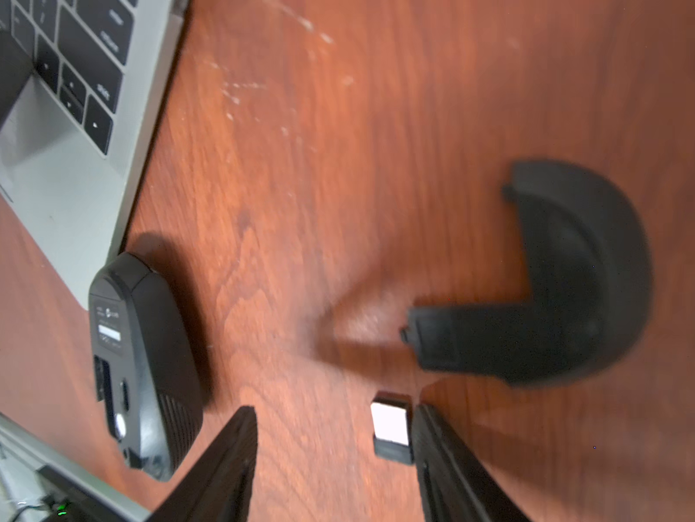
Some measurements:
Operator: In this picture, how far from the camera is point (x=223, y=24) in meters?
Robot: 0.092 metres
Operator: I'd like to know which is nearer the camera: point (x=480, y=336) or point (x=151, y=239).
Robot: point (x=480, y=336)
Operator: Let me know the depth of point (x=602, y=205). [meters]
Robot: 0.062 metres
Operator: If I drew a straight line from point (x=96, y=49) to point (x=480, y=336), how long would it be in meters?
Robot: 0.173 metres
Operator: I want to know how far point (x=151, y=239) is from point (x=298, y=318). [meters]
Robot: 0.086 metres
